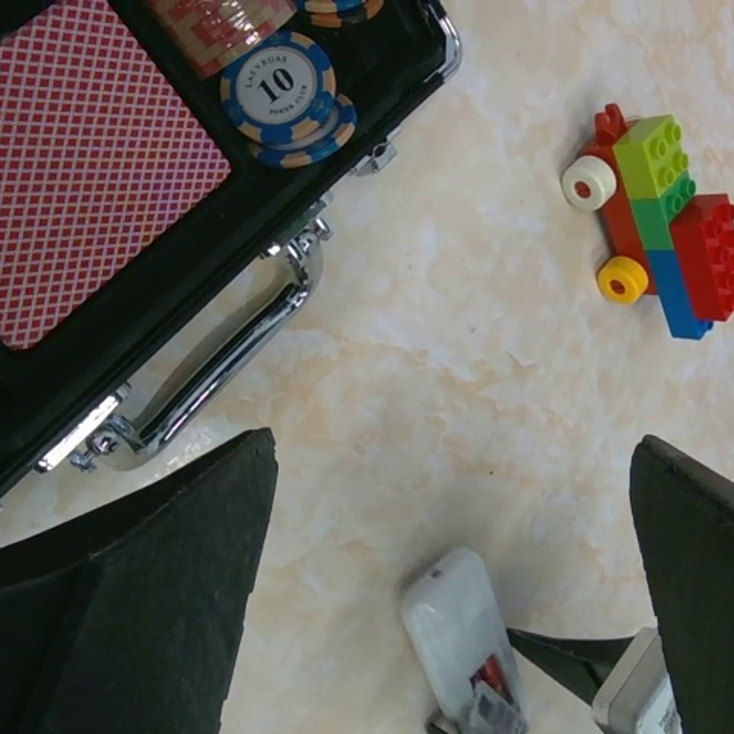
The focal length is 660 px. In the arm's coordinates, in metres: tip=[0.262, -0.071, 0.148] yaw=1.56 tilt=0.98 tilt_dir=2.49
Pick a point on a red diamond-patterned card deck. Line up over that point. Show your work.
Red diamond-patterned card deck: pixel (42, 164)
Going straight down, the gripper lands at: (216, 383)
Error right in the image ≈ -0.054 m
Error up in the image ≈ 0.070 m
Image right, in the arm's axes = (cos(yaw), sin(yaw)) = (cos(1.56), sin(1.56)) = (0.011, 1.000)
Image up, in the arm's axes = (-sin(yaw), cos(yaw)) = (-1.000, 0.011)
Move = error right · image right + error up · image up = -0.054 · (0.011, 1.000) + 0.070 · (-1.000, 0.011) = (-0.071, -0.053) m
Target = tip + move = (0.262, -0.071) + (-0.071, -0.053) = (0.191, -0.124) m
Length of the move = √((-0.071)² + (-0.053)²) = 0.089 m
Lined up to begin with (within 0.02 m)? 0.089 ≥ 0.02, so no
